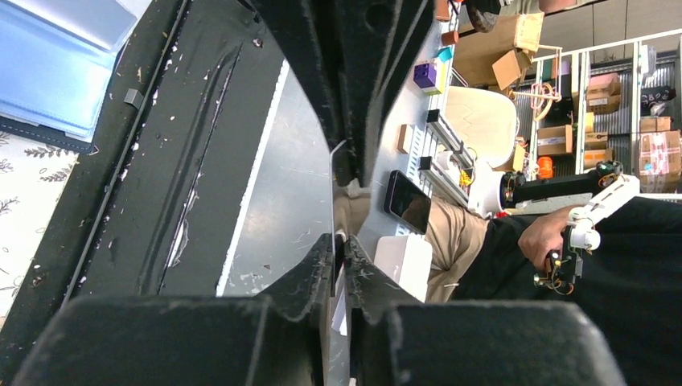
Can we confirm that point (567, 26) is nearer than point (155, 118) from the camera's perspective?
No

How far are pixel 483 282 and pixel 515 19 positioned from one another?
2.670 meters

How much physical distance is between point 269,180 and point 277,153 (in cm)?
3.4

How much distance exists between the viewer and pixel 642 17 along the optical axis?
3302 millimetres

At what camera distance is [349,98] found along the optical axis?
113 millimetres

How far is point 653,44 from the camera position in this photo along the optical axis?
3196 mm

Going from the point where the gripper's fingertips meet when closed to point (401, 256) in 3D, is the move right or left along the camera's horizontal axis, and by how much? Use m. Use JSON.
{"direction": "right", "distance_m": 0.098}

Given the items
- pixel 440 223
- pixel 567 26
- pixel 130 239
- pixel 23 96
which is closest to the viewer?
pixel 23 96

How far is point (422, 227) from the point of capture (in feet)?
2.317

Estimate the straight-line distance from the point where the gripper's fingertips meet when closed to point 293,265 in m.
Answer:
0.306

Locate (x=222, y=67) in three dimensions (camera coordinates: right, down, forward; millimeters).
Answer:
(-126, -135, 360)

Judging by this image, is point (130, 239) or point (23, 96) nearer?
point (23, 96)

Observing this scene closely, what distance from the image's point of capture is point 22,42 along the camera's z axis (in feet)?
0.762

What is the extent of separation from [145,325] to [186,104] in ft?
1.119

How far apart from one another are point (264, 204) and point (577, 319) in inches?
15.30

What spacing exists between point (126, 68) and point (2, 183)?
4.94 inches

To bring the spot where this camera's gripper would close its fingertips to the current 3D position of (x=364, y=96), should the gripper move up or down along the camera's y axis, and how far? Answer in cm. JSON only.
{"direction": "up", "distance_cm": 5.1}

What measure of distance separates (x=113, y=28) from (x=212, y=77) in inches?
3.84

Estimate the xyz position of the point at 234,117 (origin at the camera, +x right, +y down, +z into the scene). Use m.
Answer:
(-0.116, -0.086, 0.371)

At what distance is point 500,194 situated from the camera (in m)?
0.873

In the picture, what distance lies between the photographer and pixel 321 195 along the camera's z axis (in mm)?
481

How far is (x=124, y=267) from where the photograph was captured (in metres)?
0.290

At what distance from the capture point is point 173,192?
1.057 ft

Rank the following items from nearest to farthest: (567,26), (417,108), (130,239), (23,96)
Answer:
1. (23,96)
2. (130,239)
3. (417,108)
4. (567,26)

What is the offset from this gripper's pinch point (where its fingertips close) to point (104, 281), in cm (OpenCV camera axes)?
(-19.2, 5.0, 12.9)

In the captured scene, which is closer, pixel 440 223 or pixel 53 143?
pixel 53 143

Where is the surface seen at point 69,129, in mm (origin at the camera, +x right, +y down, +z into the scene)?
(-204, -50, 255)
